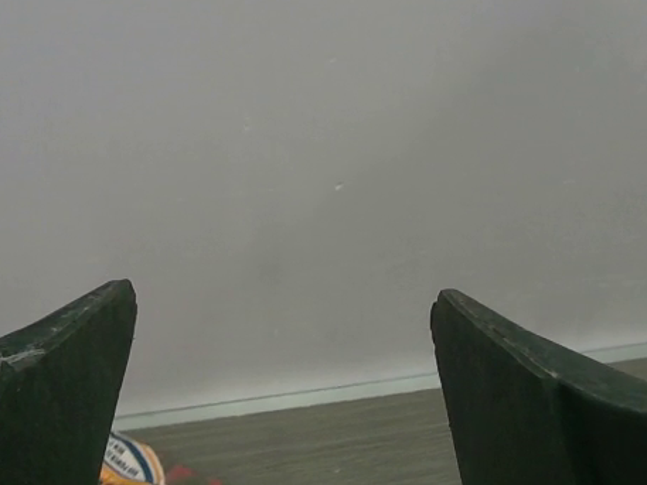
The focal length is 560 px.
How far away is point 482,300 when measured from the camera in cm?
54.4

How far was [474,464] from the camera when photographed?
0.12 m

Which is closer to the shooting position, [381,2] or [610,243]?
[381,2]

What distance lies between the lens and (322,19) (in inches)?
13.86

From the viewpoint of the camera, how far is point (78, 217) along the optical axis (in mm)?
401

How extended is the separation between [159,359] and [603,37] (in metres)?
0.45

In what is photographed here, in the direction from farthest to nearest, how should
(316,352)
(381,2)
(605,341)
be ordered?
(605,341)
(316,352)
(381,2)

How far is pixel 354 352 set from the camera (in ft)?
1.82

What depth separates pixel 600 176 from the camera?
0.48m

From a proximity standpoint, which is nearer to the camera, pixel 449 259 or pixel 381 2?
pixel 381 2

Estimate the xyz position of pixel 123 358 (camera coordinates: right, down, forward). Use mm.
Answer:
(-51, 30, 139)

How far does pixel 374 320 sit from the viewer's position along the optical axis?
53.1 centimetres

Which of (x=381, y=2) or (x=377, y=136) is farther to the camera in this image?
(x=377, y=136)

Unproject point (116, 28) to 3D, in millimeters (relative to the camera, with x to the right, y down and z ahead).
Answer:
(-127, -131, 329)

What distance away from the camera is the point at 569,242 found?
1.701 ft

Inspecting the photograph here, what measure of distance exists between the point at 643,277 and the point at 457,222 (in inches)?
9.09

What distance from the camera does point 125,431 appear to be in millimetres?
509

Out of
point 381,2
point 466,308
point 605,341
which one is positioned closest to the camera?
point 466,308

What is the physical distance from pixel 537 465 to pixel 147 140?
343 mm

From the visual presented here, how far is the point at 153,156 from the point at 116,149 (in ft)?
0.08

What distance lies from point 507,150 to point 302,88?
0.17m

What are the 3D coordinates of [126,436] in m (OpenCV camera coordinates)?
(-0.183, 0.181, 0.508)

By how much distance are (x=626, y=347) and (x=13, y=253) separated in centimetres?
61.2
